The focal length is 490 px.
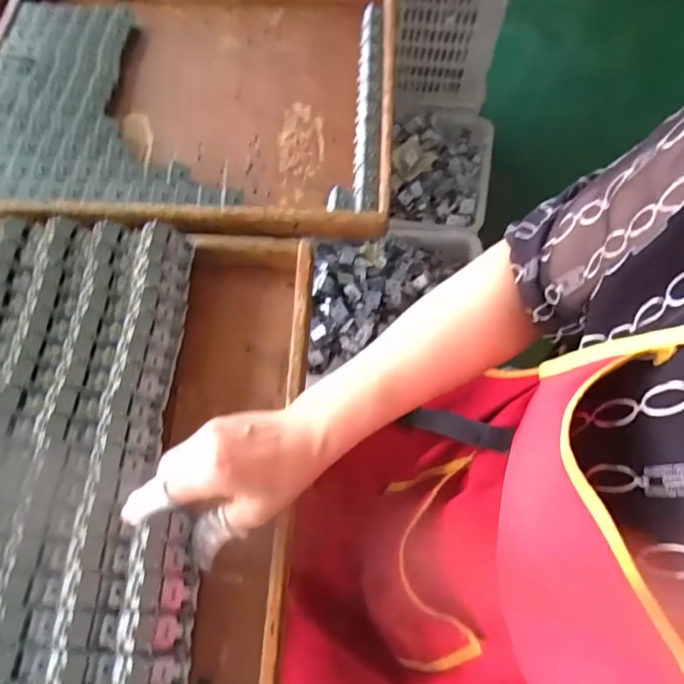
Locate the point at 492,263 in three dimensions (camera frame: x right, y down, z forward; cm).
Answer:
(11.4, -5.8, 38.0)

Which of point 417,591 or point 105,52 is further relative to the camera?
point 105,52

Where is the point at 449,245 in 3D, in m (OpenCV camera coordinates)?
(0.243, -0.212, 1.136)

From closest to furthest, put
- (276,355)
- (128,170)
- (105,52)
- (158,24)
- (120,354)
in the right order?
1. (120,354)
2. (276,355)
3. (128,170)
4. (105,52)
5. (158,24)

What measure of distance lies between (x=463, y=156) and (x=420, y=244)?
0.267 metres

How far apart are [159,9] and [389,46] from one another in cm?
32.1

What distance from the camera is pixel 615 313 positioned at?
0.269m

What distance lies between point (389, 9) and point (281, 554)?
0.651 meters

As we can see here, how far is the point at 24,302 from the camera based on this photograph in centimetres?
43.1

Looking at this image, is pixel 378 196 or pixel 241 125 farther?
pixel 241 125

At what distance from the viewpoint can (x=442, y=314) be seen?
380mm

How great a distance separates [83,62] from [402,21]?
0.754m

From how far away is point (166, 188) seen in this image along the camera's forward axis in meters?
0.532

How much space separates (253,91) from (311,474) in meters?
0.510

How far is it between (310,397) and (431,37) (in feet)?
3.665

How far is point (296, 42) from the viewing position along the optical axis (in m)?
0.650

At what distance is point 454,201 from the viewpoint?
1179mm

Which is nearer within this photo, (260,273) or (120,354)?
(120,354)

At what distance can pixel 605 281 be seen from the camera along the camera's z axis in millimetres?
267

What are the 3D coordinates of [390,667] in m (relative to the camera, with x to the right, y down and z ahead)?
(0.047, 0.319, 0.446)

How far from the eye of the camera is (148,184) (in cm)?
54.5

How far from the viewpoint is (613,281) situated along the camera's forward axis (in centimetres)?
26.3

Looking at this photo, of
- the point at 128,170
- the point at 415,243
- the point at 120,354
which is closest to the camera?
the point at 120,354
